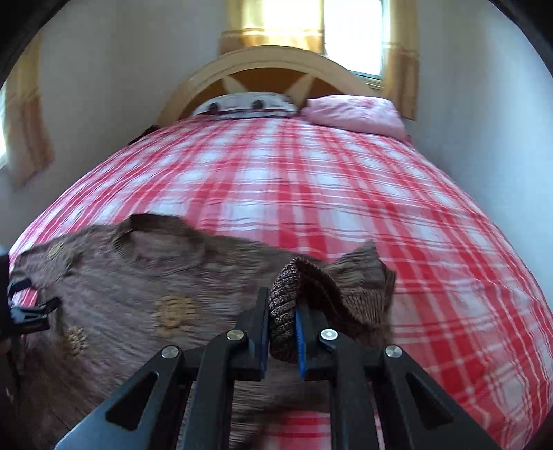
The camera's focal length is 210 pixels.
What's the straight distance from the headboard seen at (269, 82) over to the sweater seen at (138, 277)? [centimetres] Close to 151.4 cm.
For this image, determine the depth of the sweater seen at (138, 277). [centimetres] 23.1 cm.
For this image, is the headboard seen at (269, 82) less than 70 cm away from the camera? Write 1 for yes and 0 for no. 0
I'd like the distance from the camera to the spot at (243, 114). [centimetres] It's roughly 108.3 cm from the lens.
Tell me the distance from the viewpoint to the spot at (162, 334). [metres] Depth: 0.173 m.
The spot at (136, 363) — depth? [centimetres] About 14.6 cm from the camera.
